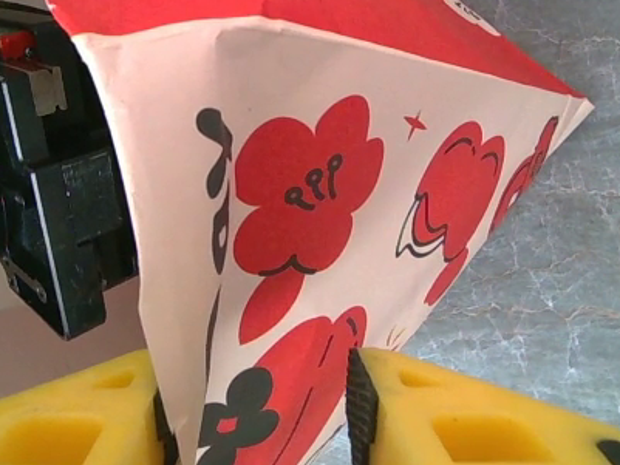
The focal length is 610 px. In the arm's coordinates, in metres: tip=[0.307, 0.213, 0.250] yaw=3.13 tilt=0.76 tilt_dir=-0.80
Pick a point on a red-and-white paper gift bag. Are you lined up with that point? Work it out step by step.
Red-and-white paper gift bag: at (330, 130)
Spot straight below the gripper: (538, 245)
Offset right in the image ≈ 0.004 m
Offset up in the image ≈ 0.039 m
Image right, in the arm's axes = (cos(yaw), sin(yaw)) = (cos(3.13), sin(3.13)) = (-1.000, 0.012)
Image up, in the arm's axes = (-sin(yaw), cos(yaw)) = (-0.012, -1.000)
Move = offset right · image right + offset up · image up = 0.004 · (-1.000, 0.012) + 0.039 · (-0.012, -1.000) = (-0.004, -0.039) m
Goal = tip + move = (0.307, 0.213) + (-0.004, -0.039) = (0.303, 0.174) m
Length of the move = √((-0.004)² + (-0.039)²) = 0.039 m
Lined up (within 0.02 m)? 0.039 ≥ 0.02, so no
